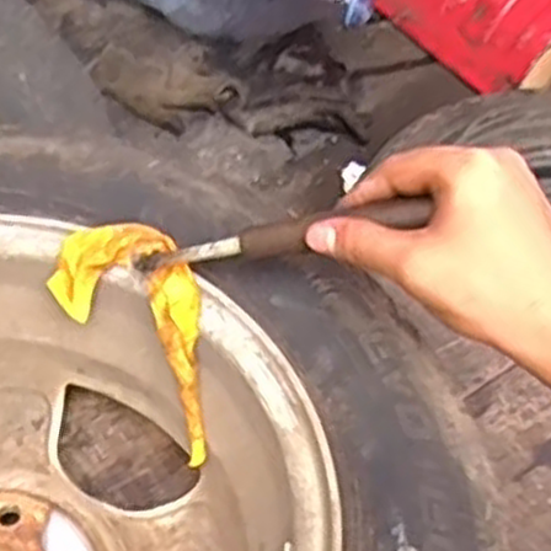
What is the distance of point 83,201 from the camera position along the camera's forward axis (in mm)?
543

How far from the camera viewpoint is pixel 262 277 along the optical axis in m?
0.515

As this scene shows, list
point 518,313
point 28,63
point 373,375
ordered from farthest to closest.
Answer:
point 28,63 > point 373,375 > point 518,313

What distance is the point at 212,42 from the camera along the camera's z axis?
138.9 centimetres

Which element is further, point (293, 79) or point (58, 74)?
point (293, 79)

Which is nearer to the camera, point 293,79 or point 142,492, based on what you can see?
point 142,492

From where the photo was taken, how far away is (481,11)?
1405 millimetres

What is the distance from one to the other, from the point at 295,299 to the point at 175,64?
878mm

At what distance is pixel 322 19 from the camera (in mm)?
1381

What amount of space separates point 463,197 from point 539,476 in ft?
0.960

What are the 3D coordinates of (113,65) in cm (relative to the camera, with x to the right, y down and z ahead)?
(-21.9, -28.1, 130.8)

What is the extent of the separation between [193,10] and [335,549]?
1039mm

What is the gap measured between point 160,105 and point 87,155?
735mm

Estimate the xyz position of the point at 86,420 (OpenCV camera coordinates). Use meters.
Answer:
(-0.128, 0.098, 0.630)

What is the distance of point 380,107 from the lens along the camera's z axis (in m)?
1.364

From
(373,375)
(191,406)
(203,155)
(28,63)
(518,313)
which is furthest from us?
(203,155)

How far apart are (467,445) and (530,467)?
19.3 cm

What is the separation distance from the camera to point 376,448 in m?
0.452

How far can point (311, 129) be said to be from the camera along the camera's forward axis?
128.7 centimetres

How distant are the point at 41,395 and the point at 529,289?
1.060 ft

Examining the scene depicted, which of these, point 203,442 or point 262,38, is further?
point 262,38

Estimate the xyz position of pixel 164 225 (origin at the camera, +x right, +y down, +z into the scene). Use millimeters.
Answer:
(-63, -27, 536)

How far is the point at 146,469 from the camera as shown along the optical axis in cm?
60.9
